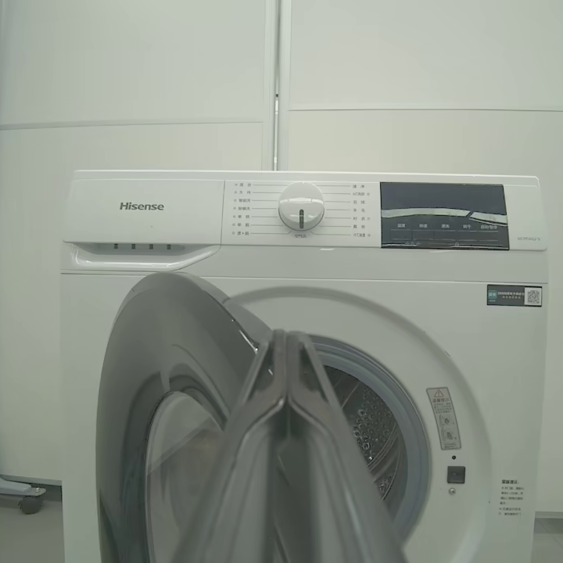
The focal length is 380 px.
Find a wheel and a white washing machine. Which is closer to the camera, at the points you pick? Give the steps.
Wheel: at (30, 503), depth ≈ 107.3 cm
White washing machine: at (389, 263), depth ≈ 43.4 cm
Compare the depths: 43.4 < 107.3
Closer to the camera: white washing machine
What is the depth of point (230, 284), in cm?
42.7
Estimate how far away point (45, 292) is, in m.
1.017
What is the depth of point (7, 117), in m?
0.979
